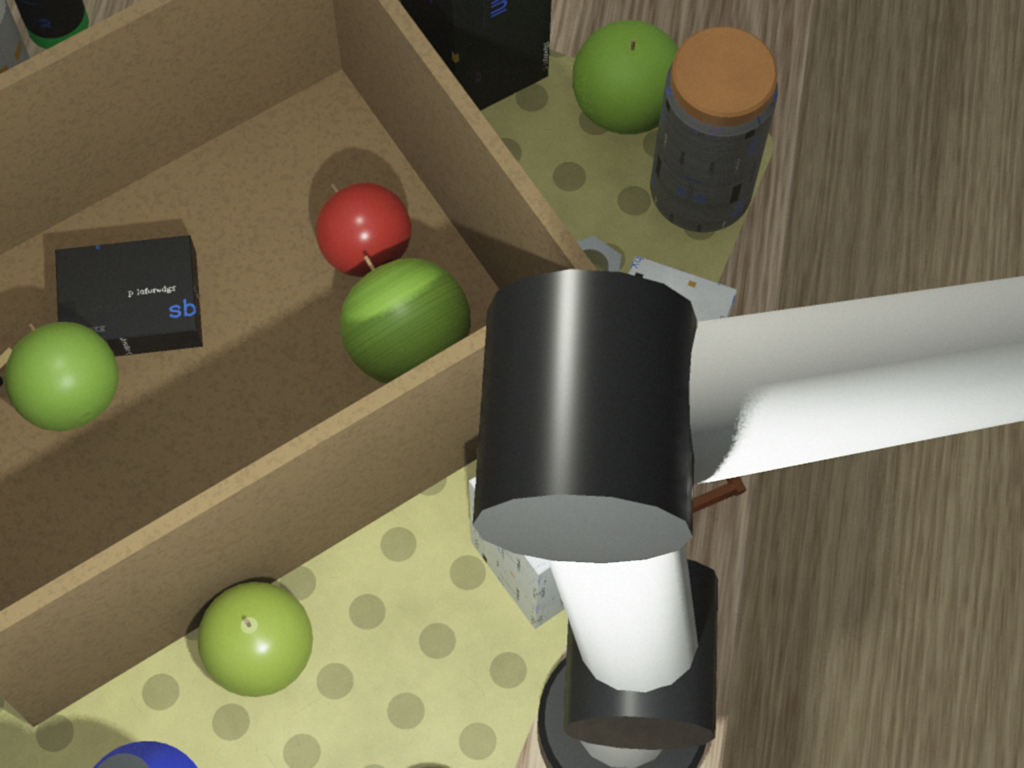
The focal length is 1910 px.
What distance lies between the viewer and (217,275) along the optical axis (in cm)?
125.6

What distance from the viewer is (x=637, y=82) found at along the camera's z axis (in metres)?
1.242

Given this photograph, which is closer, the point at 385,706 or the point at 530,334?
the point at 530,334

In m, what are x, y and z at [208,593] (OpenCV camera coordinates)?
(-0.179, 0.123, 1.128)

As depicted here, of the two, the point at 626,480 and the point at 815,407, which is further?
the point at 815,407

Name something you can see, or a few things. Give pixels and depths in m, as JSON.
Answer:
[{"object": "jar", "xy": [713, 128], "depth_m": 1.149}, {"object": "hex key", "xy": [719, 493], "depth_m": 1.195}]

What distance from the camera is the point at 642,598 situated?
792 millimetres

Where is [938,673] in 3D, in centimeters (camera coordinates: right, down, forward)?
(45.3, 30.7, 203.0)

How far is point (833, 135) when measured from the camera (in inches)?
89.75

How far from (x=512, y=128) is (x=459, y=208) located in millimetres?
99

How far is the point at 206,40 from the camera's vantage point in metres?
1.195

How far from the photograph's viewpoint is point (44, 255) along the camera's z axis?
4.136 ft

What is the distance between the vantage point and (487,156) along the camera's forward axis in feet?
3.647

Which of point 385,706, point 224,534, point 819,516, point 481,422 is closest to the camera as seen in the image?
point 481,422

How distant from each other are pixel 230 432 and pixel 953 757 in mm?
1072

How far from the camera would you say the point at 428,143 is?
1.216 m

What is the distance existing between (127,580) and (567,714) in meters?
0.256

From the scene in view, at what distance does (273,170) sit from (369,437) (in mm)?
289
